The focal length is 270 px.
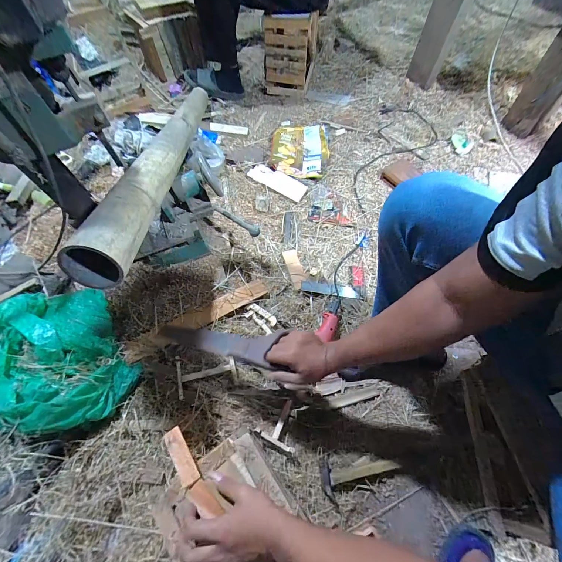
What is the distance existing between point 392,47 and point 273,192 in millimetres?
1288

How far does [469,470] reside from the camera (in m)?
0.63

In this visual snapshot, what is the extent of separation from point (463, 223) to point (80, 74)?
1552mm

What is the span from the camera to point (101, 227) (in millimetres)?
405

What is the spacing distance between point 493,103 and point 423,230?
127.8 cm

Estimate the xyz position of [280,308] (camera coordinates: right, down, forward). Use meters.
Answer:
(-0.003, 0.081, 0.808)

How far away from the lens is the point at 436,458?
652mm

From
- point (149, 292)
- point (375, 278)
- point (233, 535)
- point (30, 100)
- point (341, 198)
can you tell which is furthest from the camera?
point (341, 198)

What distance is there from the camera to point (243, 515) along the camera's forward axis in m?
0.39

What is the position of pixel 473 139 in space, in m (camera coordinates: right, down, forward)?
(0.812, -0.599, 1.156)

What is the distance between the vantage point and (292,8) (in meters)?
1.08

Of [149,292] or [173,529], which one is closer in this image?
[173,529]

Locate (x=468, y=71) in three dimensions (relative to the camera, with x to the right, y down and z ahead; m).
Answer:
(0.894, -1.001, 1.305)

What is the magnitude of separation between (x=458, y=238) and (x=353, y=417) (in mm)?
513

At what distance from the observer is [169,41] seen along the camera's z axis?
123.3 centimetres

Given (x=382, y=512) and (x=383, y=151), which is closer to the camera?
(x=382, y=512)

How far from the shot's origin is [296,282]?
33.13 inches

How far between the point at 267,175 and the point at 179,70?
781 millimetres

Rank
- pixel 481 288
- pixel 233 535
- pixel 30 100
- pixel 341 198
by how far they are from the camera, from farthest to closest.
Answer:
pixel 341 198 > pixel 30 100 > pixel 233 535 > pixel 481 288

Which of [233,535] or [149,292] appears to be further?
[149,292]

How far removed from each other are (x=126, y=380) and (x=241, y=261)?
44.2 cm

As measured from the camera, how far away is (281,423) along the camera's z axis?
0.66m

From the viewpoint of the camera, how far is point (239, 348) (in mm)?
581
